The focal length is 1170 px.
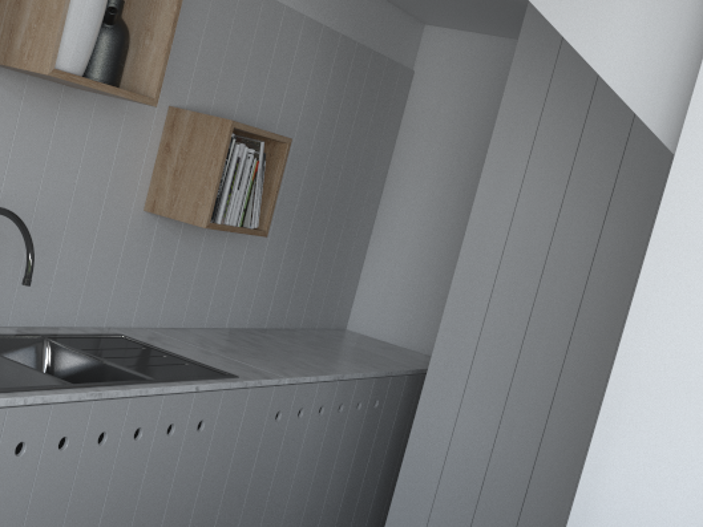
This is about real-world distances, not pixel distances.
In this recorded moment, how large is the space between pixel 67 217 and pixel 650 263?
1642 millimetres

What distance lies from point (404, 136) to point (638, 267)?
1.60 meters

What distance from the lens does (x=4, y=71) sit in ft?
9.89

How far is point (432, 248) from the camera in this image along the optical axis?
17.1 ft

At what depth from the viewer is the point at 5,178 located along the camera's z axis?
10.2 feet

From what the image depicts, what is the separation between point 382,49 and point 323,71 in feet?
1.66

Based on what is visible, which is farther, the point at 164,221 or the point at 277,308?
the point at 277,308

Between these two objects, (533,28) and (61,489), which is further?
(533,28)

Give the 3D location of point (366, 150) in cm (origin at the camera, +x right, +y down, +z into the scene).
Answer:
(6, -48, 506)

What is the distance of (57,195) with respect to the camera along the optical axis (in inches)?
131

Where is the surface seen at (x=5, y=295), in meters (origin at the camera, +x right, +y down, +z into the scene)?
(-0.98, 0.09, 3.24)

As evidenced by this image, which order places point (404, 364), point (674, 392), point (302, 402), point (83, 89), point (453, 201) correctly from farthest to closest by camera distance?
1. point (453, 201)
2. point (404, 364)
3. point (302, 402)
4. point (83, 89)
5. point (674, 392)

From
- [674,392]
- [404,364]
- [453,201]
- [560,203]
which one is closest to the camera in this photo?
[674,392]

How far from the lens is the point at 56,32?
2746mm

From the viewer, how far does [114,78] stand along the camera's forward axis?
3089 mm

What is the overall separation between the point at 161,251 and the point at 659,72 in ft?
5.61

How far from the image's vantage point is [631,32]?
117 inches

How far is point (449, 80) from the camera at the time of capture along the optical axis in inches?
205

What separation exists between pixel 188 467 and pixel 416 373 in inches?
62.2

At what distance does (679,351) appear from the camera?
2.73m

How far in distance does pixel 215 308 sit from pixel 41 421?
170 centimetres

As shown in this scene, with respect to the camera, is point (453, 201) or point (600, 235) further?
point (453, 201)

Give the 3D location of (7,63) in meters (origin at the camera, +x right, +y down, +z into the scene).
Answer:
(-0.84, -0.49, 2.81)
